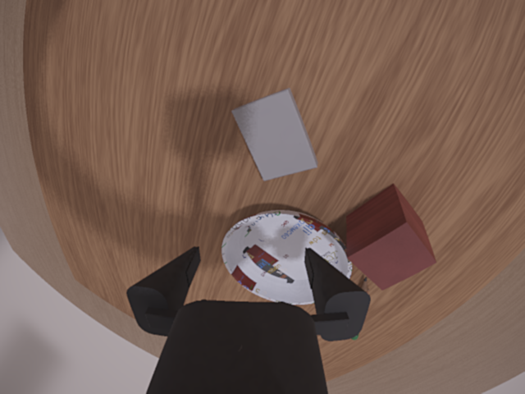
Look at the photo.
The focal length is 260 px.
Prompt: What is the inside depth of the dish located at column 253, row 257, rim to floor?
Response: 2.0 cm.

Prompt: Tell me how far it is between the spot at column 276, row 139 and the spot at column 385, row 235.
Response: 9.1 cm.

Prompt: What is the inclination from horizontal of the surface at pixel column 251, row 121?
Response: 0 deg.

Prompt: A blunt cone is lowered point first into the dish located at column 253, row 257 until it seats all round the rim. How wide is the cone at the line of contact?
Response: 10.4 cm.

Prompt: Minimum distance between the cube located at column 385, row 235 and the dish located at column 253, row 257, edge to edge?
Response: 0.5 cm.

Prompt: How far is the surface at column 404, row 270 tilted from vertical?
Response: 90 deg.

